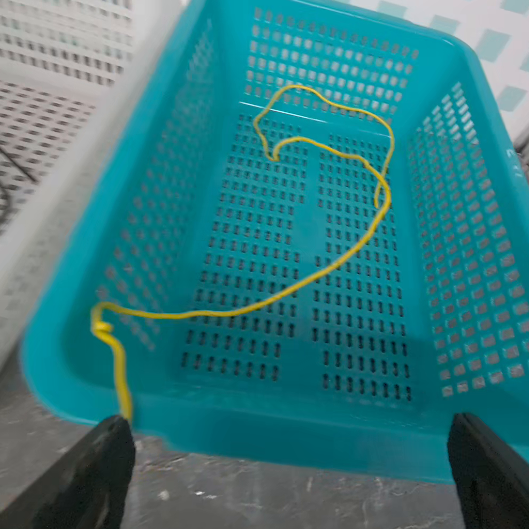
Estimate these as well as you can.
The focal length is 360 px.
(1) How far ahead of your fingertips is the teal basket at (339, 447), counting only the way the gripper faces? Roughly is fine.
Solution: 3 centimeters
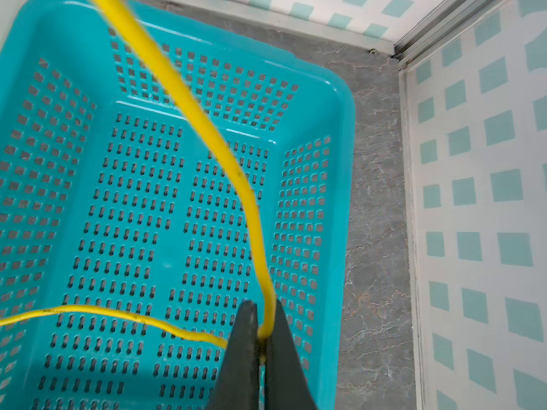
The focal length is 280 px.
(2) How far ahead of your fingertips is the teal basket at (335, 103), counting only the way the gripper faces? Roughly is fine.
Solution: 19 centimeters
